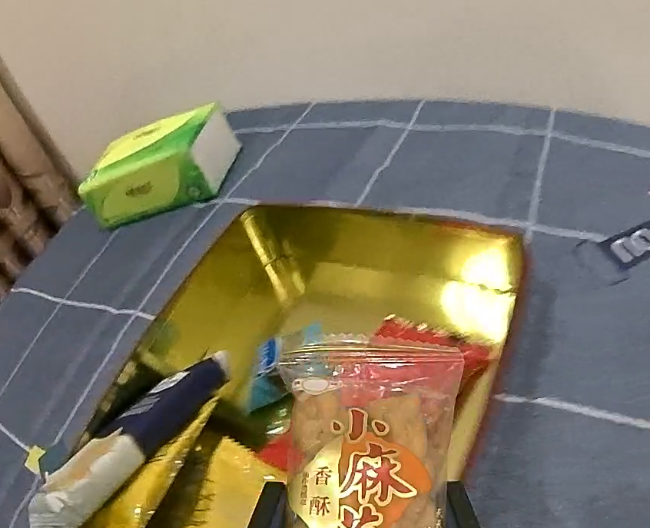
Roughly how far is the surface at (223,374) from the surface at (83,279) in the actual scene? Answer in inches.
It's about 10.1 inches.

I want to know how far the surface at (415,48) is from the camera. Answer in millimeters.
417 millimeters or so.

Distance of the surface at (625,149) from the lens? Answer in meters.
I'd say 0.322 meters.

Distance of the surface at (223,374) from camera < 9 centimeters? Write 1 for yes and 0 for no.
0

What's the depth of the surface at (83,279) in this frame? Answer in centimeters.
About 40.0 centimeters.

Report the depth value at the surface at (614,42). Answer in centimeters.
Somewhere near 31.6 centimeters.

